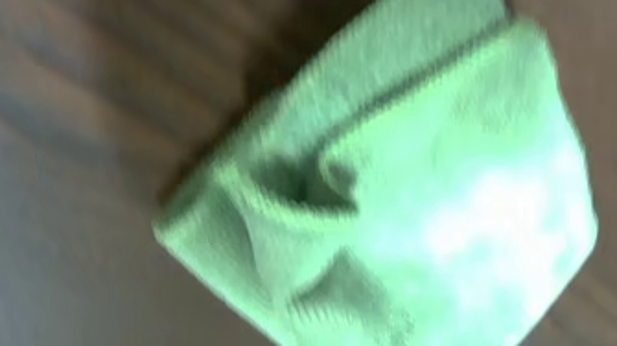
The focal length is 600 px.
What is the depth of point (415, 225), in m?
0.20
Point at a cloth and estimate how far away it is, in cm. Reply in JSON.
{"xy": [380, 219], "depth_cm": 19.1}
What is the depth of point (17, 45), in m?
0.16
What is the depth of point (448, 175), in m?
0.19
